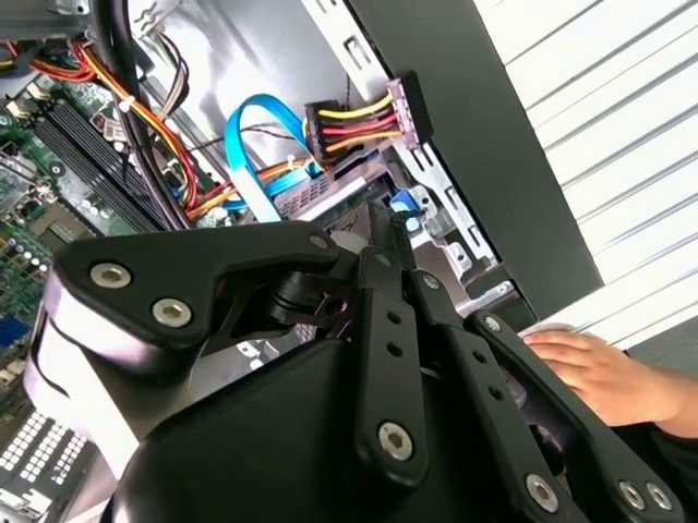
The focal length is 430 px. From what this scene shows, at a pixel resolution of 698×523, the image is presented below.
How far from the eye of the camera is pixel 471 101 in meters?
0.160

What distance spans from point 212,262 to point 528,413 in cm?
8.3

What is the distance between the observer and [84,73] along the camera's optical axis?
0.262 meters

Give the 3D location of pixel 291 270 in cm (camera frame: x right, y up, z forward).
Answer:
(-1.4, -0.3, 10.7)

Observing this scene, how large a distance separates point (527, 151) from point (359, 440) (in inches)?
5.76

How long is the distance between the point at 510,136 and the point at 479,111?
1.7 cm

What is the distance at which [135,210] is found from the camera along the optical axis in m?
0.332

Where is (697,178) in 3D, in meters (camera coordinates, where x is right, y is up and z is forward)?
(0.299, 0.069, 0.366)

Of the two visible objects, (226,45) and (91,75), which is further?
(226,45)

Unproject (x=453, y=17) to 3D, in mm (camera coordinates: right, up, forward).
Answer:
(36, 82, 146)

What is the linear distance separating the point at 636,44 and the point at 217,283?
1.203ft

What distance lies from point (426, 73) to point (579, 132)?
248mm

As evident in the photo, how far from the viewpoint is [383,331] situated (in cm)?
8.7

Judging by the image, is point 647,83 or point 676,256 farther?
point 676,256

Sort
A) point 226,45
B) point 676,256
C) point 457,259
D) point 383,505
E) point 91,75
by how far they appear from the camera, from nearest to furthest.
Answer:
point 383,505 → point 457,259 → point 91,75 → point 226,45 → point 676,256

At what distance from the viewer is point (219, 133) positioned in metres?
0.330

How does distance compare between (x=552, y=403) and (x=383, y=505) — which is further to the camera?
(x=552, y=403)

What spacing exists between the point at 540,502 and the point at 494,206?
0.135m

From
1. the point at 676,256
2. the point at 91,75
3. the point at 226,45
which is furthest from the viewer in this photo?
the point at 676,256

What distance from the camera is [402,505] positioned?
6.3cm

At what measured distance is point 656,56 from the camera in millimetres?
317

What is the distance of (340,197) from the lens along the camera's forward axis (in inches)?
8.01

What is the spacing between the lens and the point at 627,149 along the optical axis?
1.154 ft
